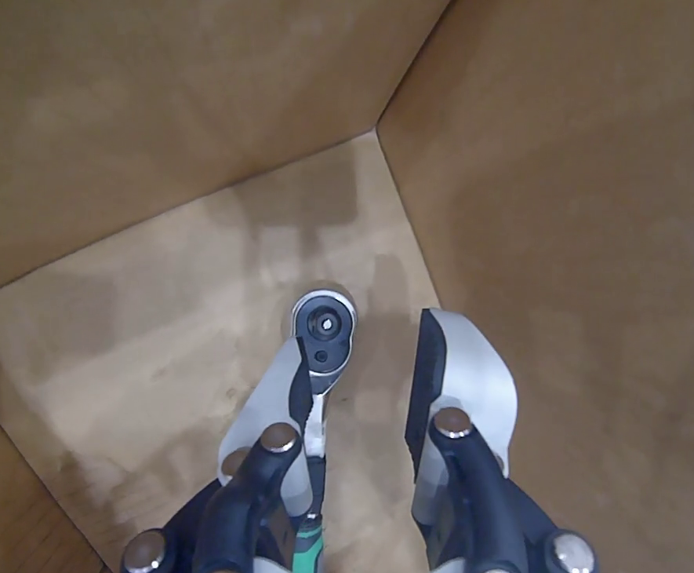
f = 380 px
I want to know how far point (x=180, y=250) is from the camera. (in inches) Roughly 7.5 inches
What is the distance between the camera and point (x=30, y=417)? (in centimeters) Roughly 17.9 centimeters
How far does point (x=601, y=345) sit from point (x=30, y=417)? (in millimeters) Roughly 239 millimeters
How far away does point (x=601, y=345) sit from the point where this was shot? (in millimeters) Roughly 103 millimeters
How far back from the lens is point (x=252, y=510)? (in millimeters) Roughly 69 millimeters
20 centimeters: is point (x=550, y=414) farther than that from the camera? No
